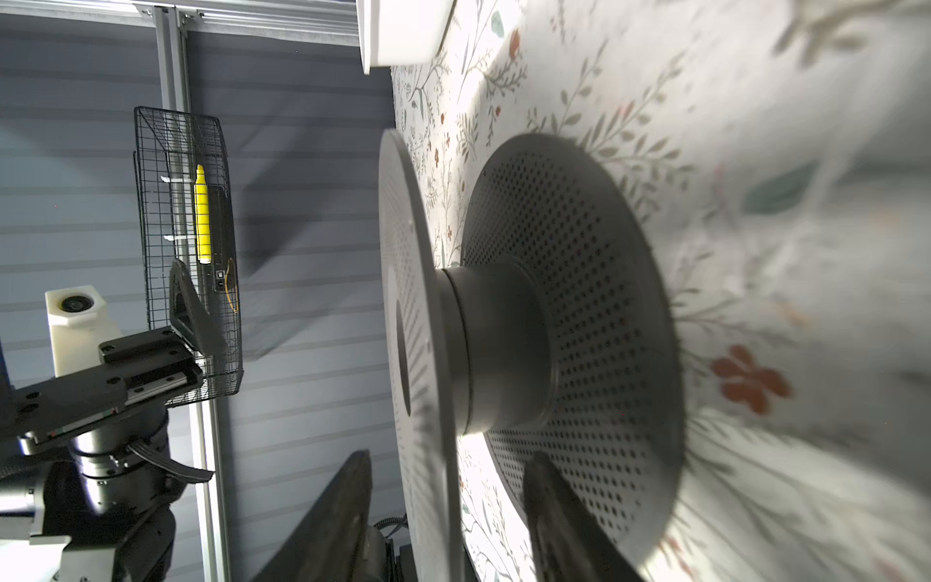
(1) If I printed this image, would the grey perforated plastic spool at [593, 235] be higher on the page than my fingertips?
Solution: Yes
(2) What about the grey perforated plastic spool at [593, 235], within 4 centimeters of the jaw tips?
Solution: No
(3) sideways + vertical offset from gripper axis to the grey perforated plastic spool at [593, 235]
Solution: 5.1 centimeters to the right, then 5.1 centimeters up
